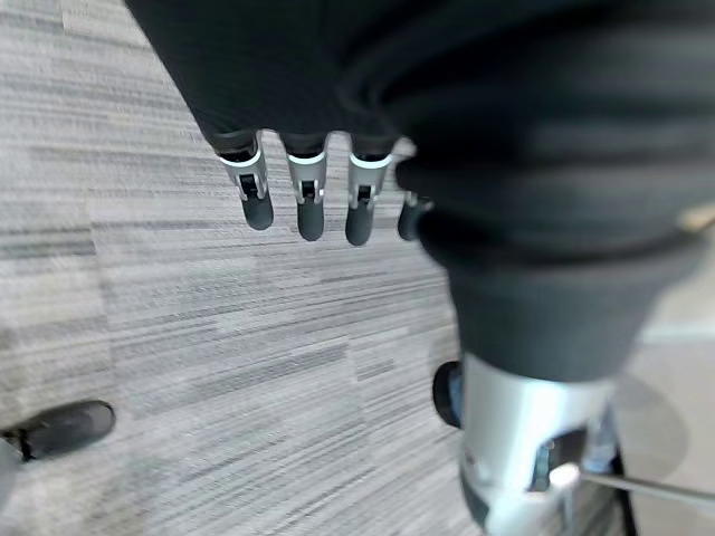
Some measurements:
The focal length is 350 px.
distance from camera to the point at x=417, y=113?
(A) 6 cm
(B) 13 cm
(C) 3 cm
(D) 1 cm
Answer:
A
Report the depth value at the point at x=604, y=367.
(A) 40 cm
(B) 12 cm
(C) 22 cm
(D) 7 cm
Answer:
D
What's the straight distance from the point at x=261, y=499 over to the point at x=125, y=486?
(A) 9 cm
(B) 45 cm
(C) 4 cm
(D) 21 cm
Answer:
D
Could you work out the distance between the point at x=417, y=113 and the point at x=396, y=283?
(A) 107 cm
(B) 153 cm
(C) 74 cm
Answer:
C
